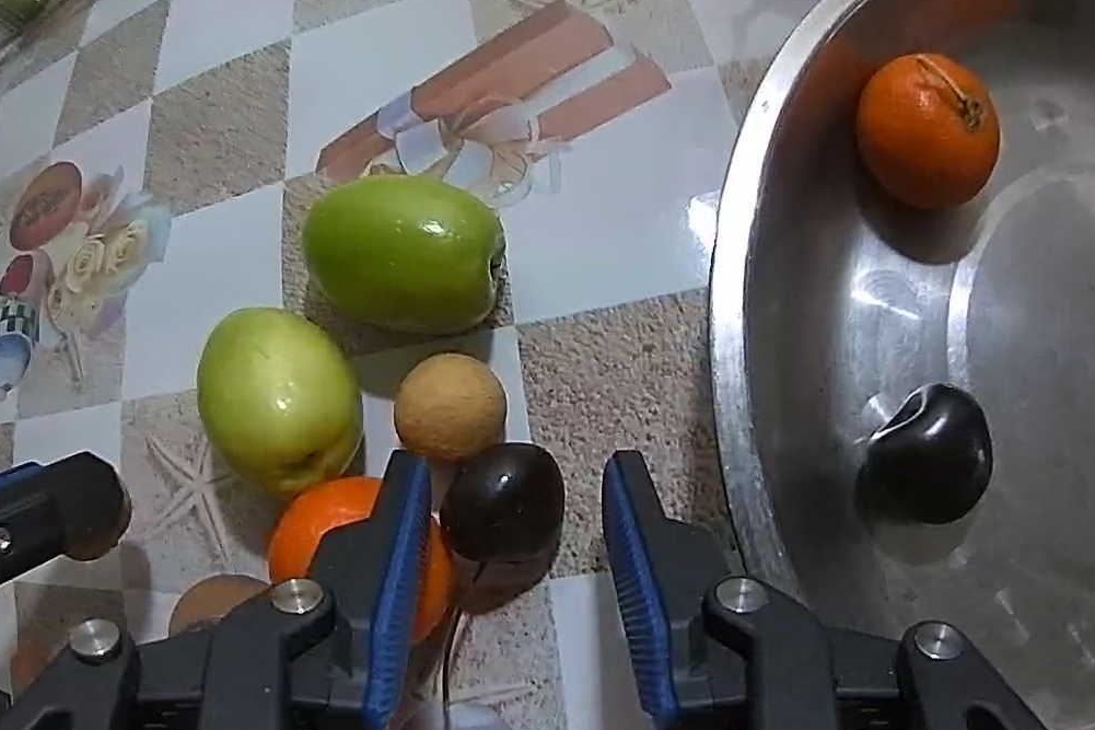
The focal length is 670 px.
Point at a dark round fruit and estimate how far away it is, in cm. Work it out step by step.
Position in the image: (505, 501)
Endpoints: (502, 443), (502, 562)
Span in the image = 562 - 443 = 119 px
Real span: about 2.5 cm
Distance = focal length * real span / span in the image = 670 * 2.5 / 119 = 14.1 cm
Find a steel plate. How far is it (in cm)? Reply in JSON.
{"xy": [743, 246], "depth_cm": 12.3}
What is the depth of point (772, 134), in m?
0.129
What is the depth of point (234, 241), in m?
0.198
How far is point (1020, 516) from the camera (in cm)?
11.6
